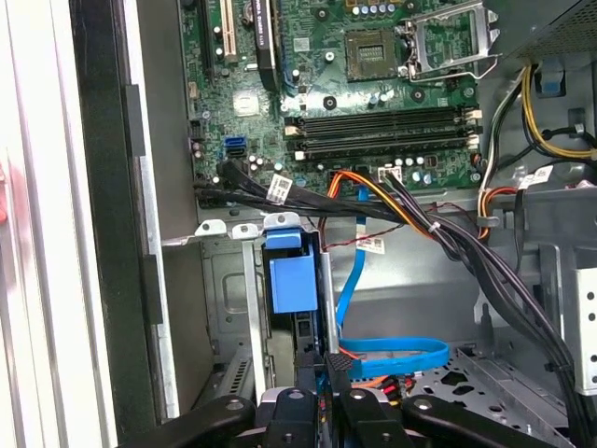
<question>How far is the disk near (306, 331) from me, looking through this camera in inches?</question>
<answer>Around 7.3 inches.</answer>
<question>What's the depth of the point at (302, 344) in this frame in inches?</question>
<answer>Around 7.2 inches.</answer>
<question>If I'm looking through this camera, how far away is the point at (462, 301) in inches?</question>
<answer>Around 13.2 inches.</answer>
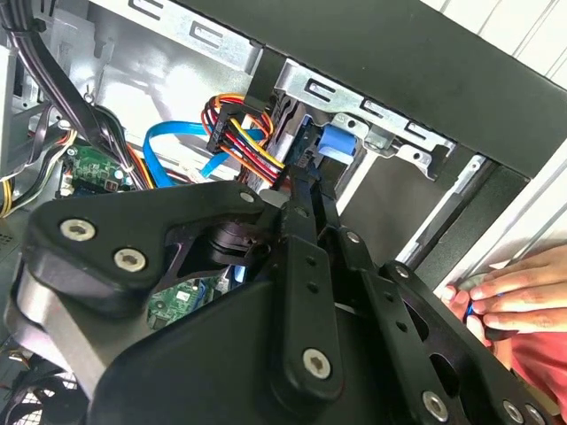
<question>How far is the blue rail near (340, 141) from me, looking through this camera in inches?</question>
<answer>Around 6.3 inches.</answer>
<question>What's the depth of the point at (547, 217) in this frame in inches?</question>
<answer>Around 14.9 inches.</answer>
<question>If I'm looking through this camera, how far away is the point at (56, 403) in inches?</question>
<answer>Around 13.0 inches.</answer>
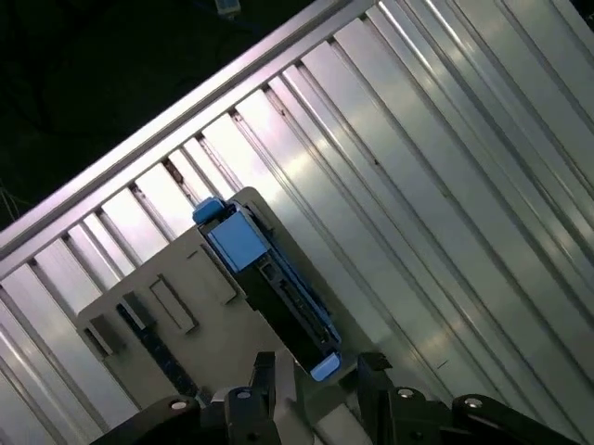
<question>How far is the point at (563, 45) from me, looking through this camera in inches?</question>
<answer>Around 14.4 inches.</answer>
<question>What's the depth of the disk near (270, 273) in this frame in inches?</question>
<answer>Around 7.9 inches.</answer>
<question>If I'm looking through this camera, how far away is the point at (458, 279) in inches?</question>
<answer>Around 14.3 inches.</answer>
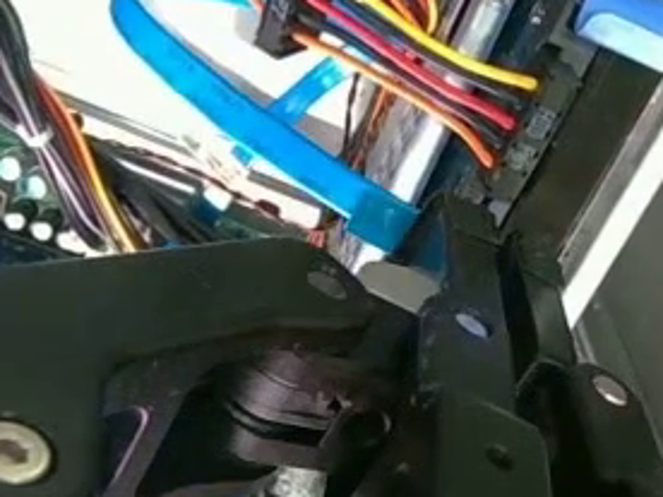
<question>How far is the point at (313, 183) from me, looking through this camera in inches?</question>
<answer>Around 6.2 inches.</answer>
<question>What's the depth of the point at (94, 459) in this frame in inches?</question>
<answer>Around 2.9 inches.</answer>
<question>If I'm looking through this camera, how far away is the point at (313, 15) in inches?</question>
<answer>Around 6.7 inches.</answer>
